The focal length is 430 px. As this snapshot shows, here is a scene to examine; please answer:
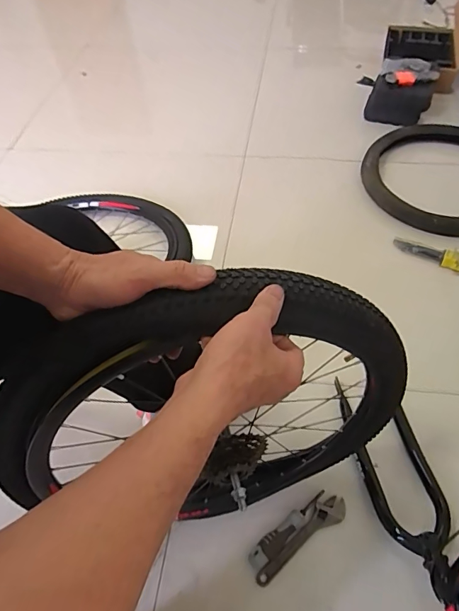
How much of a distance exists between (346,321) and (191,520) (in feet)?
1.651

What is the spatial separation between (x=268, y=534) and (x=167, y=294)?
505 mm

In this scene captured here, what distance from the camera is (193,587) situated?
2.200ft

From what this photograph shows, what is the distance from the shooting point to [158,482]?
246mm

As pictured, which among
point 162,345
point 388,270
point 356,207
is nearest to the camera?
point 162,345

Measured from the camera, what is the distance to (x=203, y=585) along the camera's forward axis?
67.2 centimetres

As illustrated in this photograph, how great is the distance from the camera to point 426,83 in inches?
50.72

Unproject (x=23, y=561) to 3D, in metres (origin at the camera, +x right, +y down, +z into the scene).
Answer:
(-0.097, 0.121, 0.203)

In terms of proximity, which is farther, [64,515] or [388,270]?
[388,270]

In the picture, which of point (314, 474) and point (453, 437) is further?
point (453, 437)

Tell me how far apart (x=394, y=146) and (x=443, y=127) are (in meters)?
0.165

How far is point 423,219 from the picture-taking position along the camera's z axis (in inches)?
43.01

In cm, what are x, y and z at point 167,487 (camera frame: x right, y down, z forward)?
(-3.6, 10.7, 24.8)

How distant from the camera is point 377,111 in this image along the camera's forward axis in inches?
54.38

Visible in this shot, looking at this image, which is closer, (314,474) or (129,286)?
(129,286)

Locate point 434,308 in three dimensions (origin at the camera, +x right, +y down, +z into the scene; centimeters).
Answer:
(49.2, 0.8, 100.4)

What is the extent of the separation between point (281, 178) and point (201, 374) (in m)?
1.135

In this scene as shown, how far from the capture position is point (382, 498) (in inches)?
27.48

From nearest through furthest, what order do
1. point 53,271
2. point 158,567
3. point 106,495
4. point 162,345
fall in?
point 106,495 < point 53,271 < point 162,345 < point 158,567

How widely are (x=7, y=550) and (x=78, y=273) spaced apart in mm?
220

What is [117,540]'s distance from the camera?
8.56 inches

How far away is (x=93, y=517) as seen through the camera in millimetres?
224

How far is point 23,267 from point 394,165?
1.226 m
